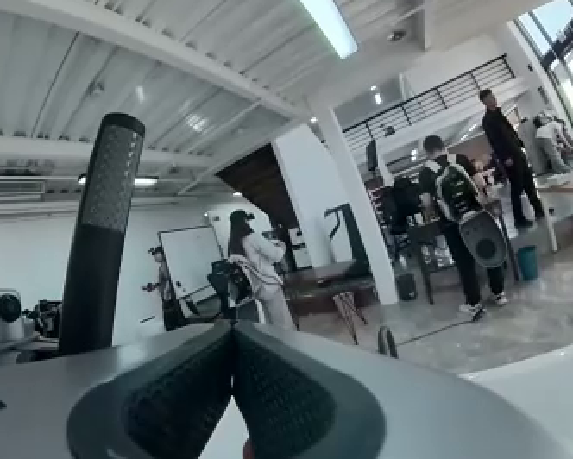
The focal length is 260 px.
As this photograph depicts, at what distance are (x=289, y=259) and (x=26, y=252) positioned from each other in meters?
4.40

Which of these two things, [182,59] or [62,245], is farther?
[62,245]

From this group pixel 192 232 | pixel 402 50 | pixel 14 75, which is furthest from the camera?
pixel 192 232

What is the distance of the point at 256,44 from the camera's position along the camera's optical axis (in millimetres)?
1998

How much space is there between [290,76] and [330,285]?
9.434 feet

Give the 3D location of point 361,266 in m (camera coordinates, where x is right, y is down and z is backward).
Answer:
(1.077, 0.535, -3.788)

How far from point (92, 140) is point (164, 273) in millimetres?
1898

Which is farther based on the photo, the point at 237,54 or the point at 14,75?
the point at 237,54

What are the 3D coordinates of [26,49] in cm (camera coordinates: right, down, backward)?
(-169.9, -119.5, -94.6)

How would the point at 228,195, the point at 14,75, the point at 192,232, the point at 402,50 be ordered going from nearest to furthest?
the point at 14,75 → the point at 402,50 → the point at 192,232 → the point at 228,195

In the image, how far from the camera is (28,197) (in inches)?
92.43

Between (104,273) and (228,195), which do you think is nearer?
(104,273)

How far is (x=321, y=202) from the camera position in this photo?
13.892 feet

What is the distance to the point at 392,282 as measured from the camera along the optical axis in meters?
3.28

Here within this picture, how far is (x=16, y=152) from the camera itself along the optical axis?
5.381 ft

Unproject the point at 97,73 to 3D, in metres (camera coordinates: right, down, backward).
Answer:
(-1.492, -1.258, -1.514)

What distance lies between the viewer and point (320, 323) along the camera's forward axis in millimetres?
3392

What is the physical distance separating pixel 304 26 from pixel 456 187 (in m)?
1.91

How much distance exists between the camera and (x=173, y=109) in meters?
2.52

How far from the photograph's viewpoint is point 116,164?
11.9 cm

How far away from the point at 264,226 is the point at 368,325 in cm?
396.2

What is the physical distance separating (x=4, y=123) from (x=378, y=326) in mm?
4263

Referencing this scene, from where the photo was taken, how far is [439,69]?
6.56 metres
